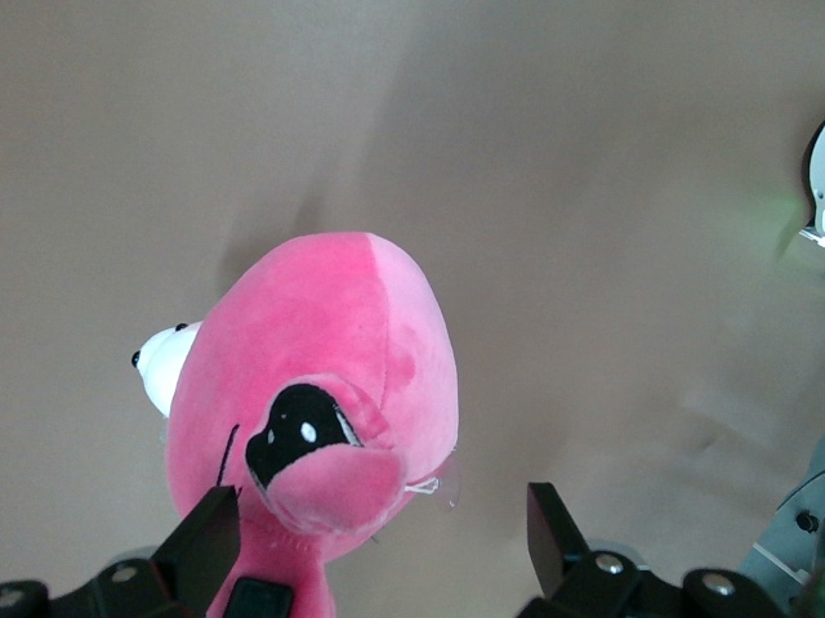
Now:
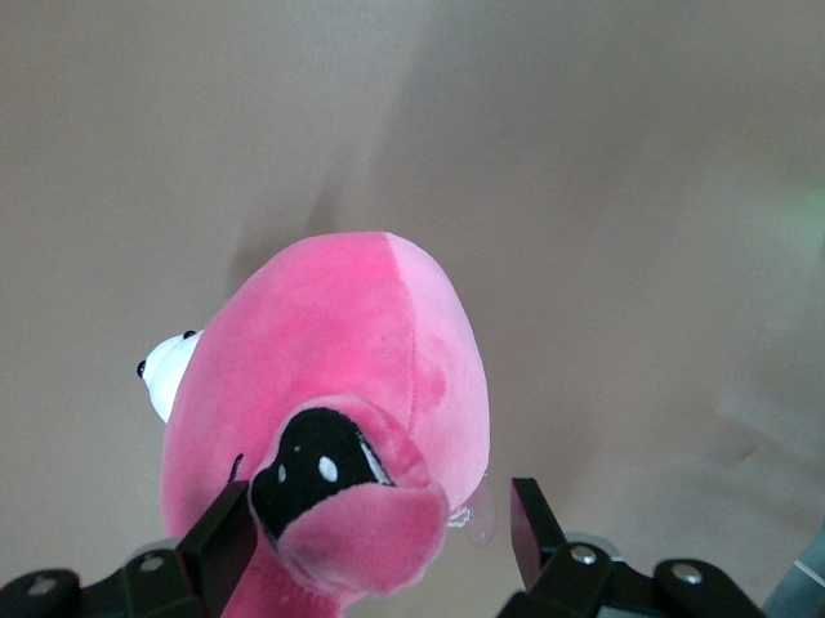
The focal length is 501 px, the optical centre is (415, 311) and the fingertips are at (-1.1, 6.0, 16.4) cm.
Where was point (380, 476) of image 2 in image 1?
[352, 439]
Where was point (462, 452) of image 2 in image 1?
[429, 427]
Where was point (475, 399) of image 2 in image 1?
[442, 382]
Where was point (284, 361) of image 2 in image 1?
[275, 345]
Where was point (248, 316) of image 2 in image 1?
[244, 306]
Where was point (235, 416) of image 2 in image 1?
[232, 392]
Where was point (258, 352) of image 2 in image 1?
[252, 338]
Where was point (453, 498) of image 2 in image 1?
[419, 465]
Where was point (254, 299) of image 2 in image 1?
[249, 291]
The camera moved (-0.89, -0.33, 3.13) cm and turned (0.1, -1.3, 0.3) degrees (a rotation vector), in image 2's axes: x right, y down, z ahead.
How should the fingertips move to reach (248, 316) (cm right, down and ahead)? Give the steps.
In image 1: (244, 306)
Lens distortion: small
Without the rotation = (244, 306) rotated by (-0.1, 1.3, -0.3) degrees = (257, 308)
Parallax in x = 257 - 248 = 9 px, too small to triangulate
Estimated depth ≈ 17.0 cm
Right of the camera = (x - centre x) × depth / focal length = (248 - 415) × 17.0 / 501 = -5.7 cm
Down from the camera = (y - centre y) × depth / focal length = (316 - 311) × 17.0 / 501 = 0.2 cm
From the fingertips = (right, down, depth) - fingertips = (-5.7, 0.2, 17.0) - (-1.1, 6.0, 16.4) = (-4.6, -5.8, 0.6) cm
Between the fingers? no
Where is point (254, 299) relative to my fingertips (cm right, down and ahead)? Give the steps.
In image 1: (249, 291)
Lens distortion: small
Without the rotation = (249, 291) rotated by (-0.1, 1.3, -0.3) degrees = (261, 293)
Parallax in x = 261 - 254 = 7 px, too small to triangulate
Estimated depth ≈ 17.3 cm
Right of the camera = (x - centre x) × depth / focal length = (254 - 415) × 17.3 / 501 = -5.6 cm
Down from the camera = (y - centre y) × depth / focal length = (299 - 311) × 17.3 / 501 = -0.4 cm
From the fingertips = (right, down, depth) - fingertips = (-5.6, -0.4, 17.3) - (-1.1, 6.0, 16.4) = (-4.5, -6.4, 0.9) cm
Between the fingers? no
